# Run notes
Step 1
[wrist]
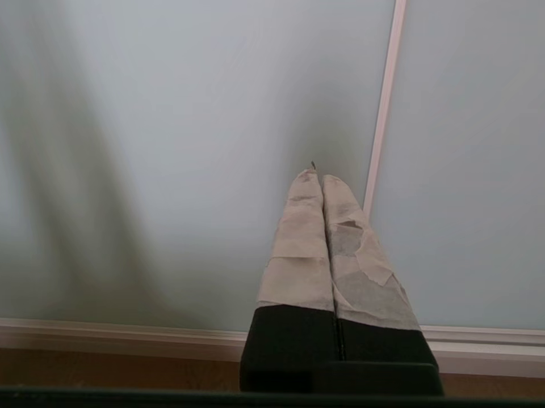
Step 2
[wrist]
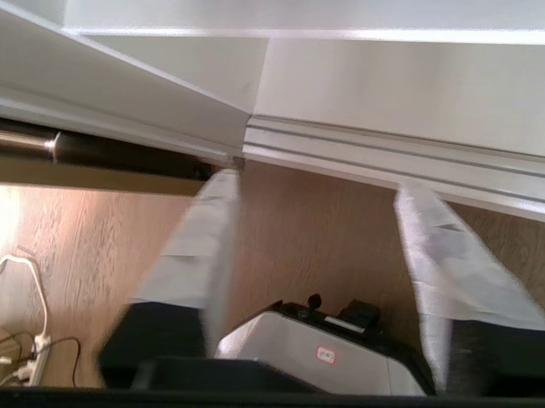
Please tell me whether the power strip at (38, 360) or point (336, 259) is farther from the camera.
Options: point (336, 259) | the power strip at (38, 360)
the power strip at (38, 360)
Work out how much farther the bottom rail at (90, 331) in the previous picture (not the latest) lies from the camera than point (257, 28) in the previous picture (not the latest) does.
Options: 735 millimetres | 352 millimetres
352 millimetres
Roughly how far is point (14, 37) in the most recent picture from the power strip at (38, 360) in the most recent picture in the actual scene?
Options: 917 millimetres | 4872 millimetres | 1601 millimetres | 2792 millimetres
1601 millimetres
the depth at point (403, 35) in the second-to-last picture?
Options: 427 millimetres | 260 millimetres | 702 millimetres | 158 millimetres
427 millimetres
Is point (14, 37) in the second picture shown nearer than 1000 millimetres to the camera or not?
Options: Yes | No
Yes
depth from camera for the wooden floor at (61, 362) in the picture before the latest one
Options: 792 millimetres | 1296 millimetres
792 millimetres
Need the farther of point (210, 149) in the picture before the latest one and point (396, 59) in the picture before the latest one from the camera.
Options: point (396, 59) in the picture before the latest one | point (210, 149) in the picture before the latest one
point (210, 149) in the picture before the latest one
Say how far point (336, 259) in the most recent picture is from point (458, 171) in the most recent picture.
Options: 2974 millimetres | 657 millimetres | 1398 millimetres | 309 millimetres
309 millimetres
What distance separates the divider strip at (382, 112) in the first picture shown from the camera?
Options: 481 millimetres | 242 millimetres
481 millimetres
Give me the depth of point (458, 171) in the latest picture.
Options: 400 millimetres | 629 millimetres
629 millimetres
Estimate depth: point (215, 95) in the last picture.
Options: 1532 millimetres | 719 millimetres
719 millimetres
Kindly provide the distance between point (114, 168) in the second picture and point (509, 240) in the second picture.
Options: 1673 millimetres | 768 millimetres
768 millimetres
